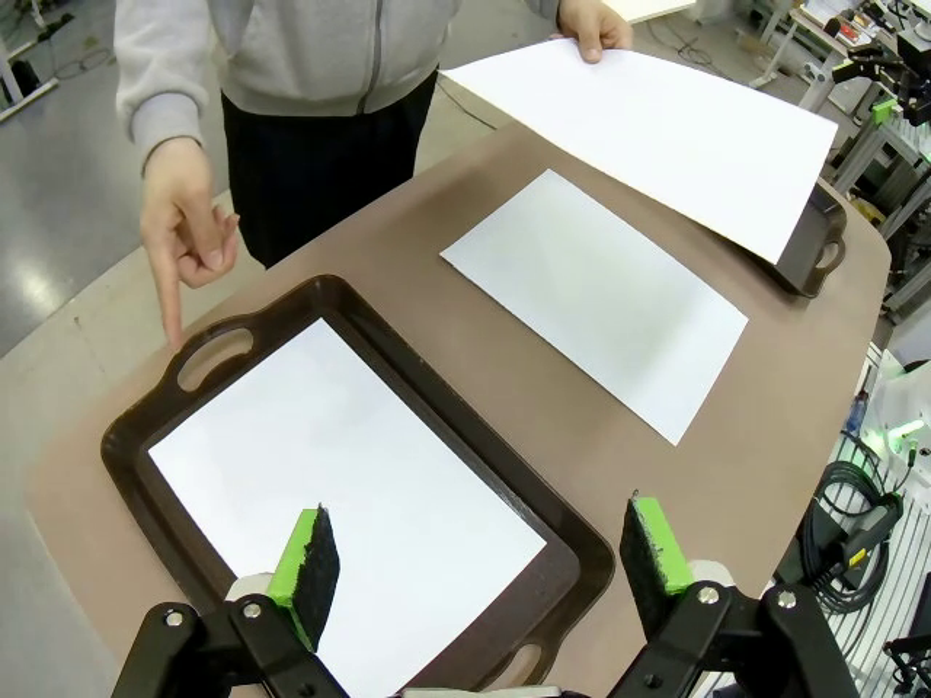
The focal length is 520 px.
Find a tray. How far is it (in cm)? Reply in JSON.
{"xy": [544, 602], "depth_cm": 40.2}
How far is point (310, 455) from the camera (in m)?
0.434
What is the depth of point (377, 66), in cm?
55.6
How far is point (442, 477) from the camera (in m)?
0.442
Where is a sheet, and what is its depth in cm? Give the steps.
Pixel: (576, 275)
Opposite edges: (499, 210), (713, 383)
Apparent size = √((713 − 499)² + (383 − 210)²) = 275 px
Real size ≈ 31.2 cm
Distance = focal length × real size ÷ apparent size = 520 × 31.2 ÷ 275 = 59.0 cm
